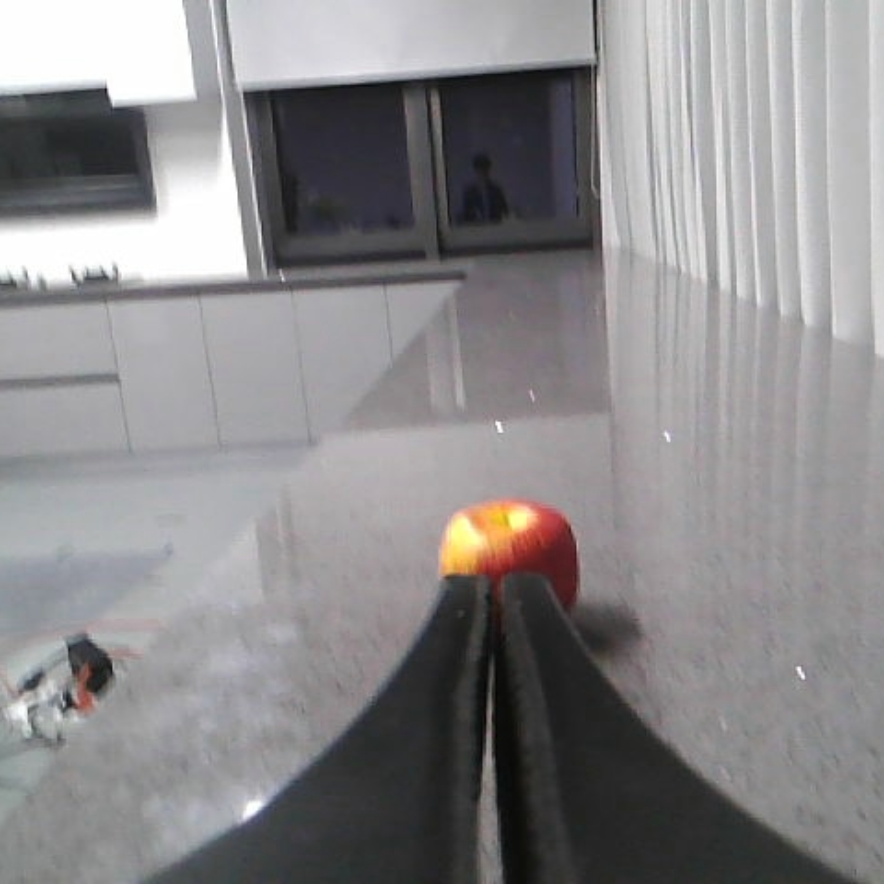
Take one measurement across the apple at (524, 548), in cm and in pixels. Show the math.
Physical span ≈ 7.0 cm
Endpoints: (444, 530), (579, 561)
Span in pixels = √((579 − 444)² + (561 − 530)²) = 139 px
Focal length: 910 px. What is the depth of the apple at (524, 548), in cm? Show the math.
Distance = focal length × physical span / span in pixels = 910 × 7.0 / 139 = 45.8 cm
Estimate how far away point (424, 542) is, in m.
0.62
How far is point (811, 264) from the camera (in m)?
1.44
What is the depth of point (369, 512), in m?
0.69
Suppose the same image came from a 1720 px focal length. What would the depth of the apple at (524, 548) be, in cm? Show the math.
Distance = focal length × physical span / span in pixels = 1720 × 7.0 / 139 = 86.6 cm
